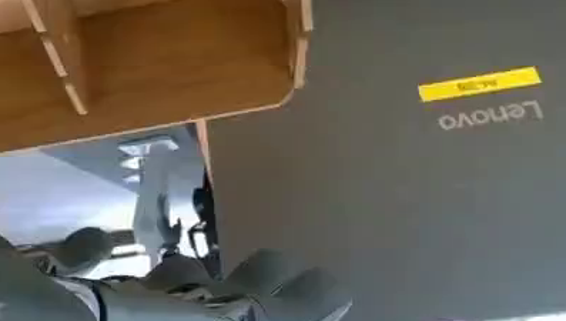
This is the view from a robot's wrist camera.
Looking through the camera, pixel (429, 73) is about 436 millimeters away.
Comparing pixel (150, 40) with pixel (247, 177), the object at greater depth is pixel (247, 177).
The real-world distance between pixel (247, 177) and pixel (528, 179) is approximately 170 millimeters.
